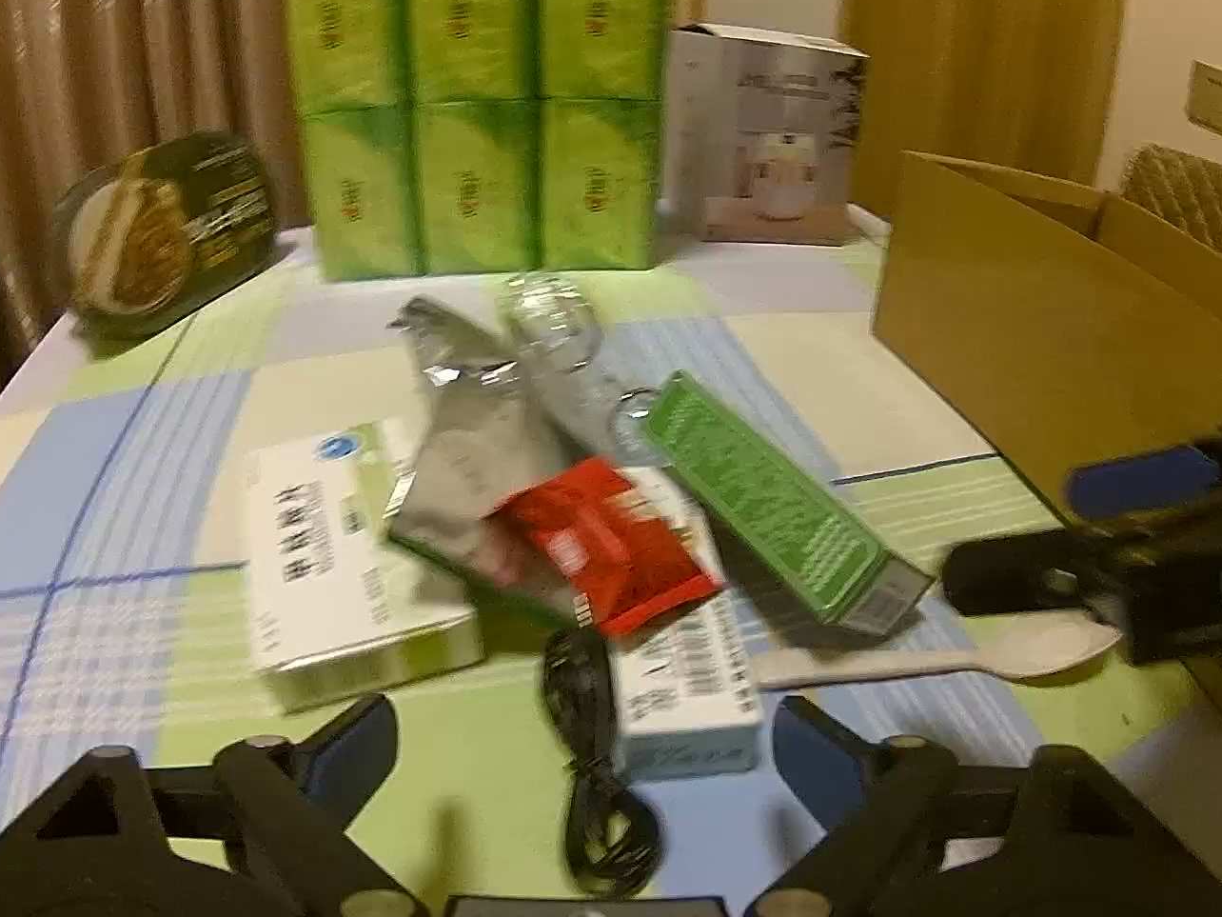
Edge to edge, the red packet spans 3.5cm.
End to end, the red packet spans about 5.5cm.
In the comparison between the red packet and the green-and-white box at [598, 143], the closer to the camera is the red packet.
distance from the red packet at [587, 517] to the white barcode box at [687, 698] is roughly 6.2cm
